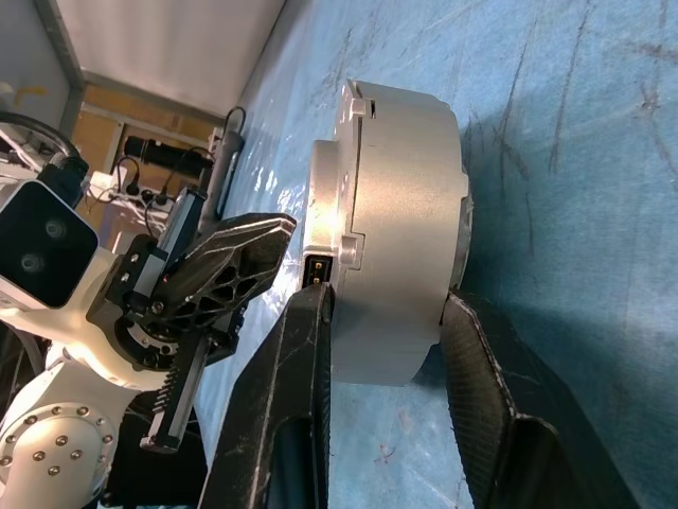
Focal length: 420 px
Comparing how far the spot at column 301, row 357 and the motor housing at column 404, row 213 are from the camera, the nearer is the spot at column 301, row 357.
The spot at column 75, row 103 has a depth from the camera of 103.4 cm.
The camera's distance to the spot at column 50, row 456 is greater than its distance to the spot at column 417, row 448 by 9.0 cm.
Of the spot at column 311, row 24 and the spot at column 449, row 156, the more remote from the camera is the spot at column 311, row 24.
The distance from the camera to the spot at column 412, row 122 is 10.0 cm.
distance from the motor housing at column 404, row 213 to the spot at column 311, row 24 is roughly 43.1 cm
